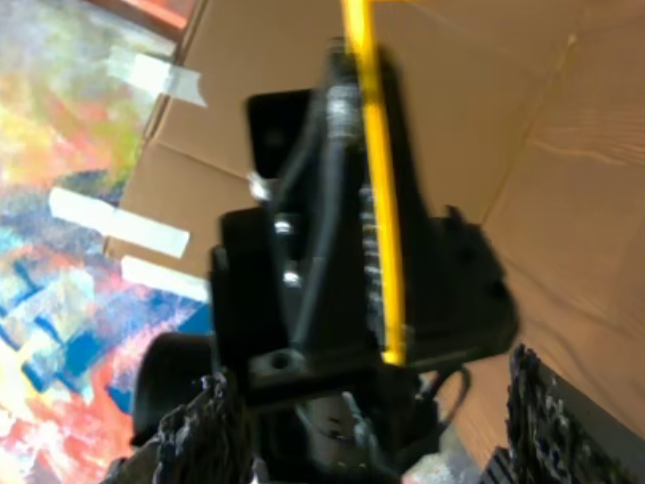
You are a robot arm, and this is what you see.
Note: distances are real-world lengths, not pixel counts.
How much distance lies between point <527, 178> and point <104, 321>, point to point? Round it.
around 77 centimetres

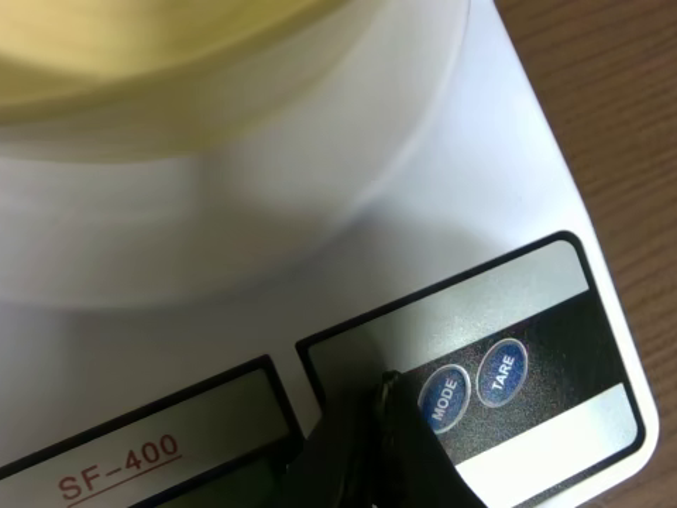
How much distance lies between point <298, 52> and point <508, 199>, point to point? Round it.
around 6 centimetres

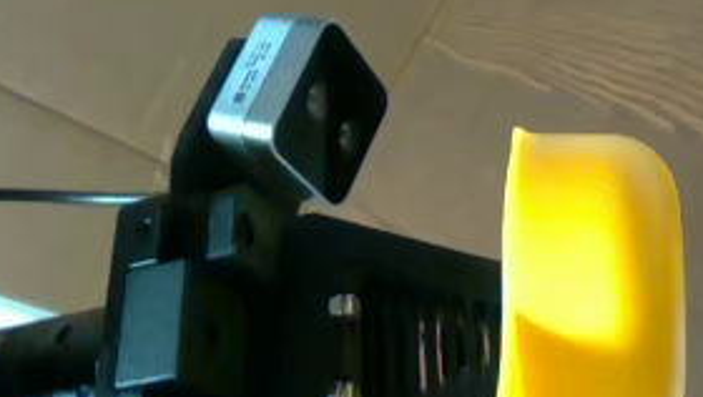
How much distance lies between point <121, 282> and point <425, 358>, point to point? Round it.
around 7 centimetres

